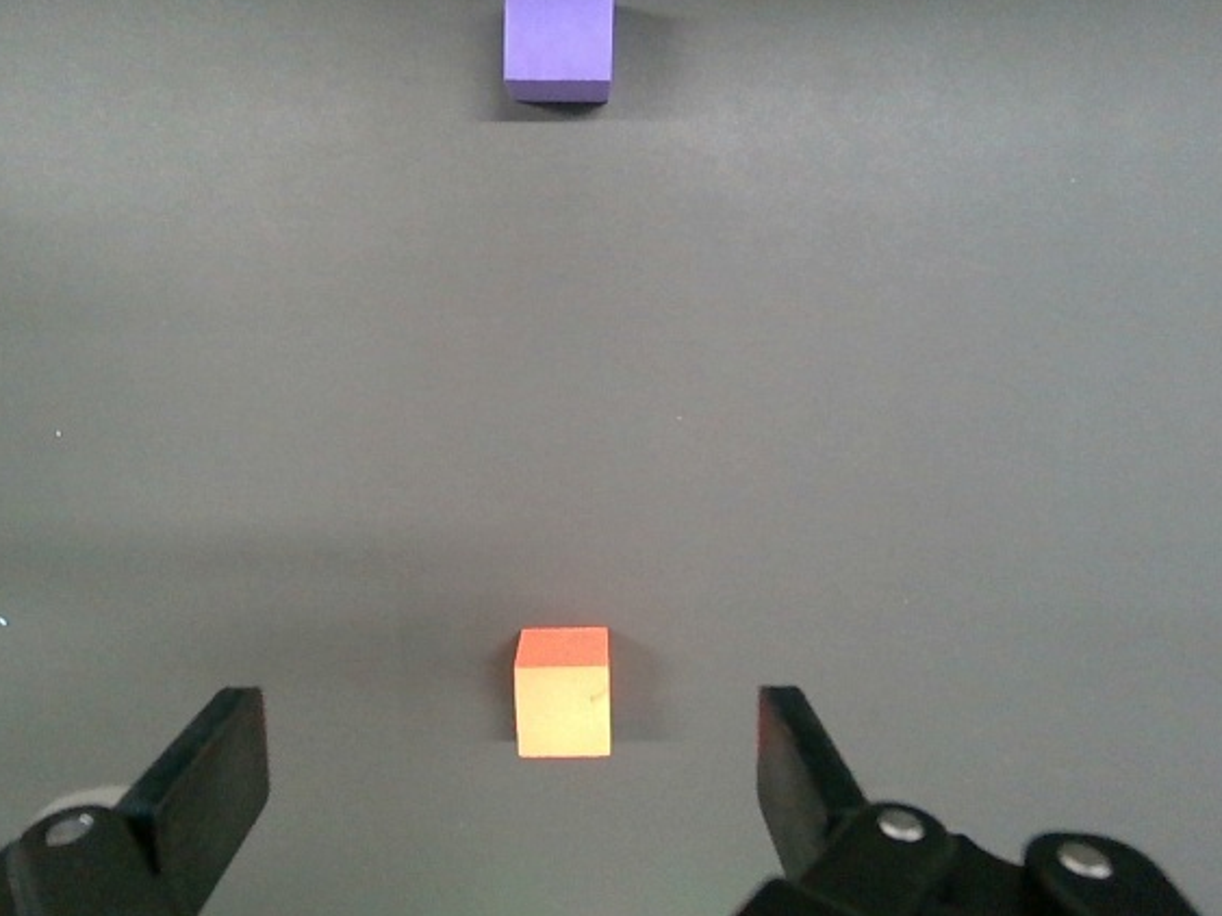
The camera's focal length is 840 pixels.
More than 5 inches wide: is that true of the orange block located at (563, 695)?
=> No
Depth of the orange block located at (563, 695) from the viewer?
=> About 21.0 inches
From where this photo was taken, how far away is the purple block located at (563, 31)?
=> About 18.7 inches
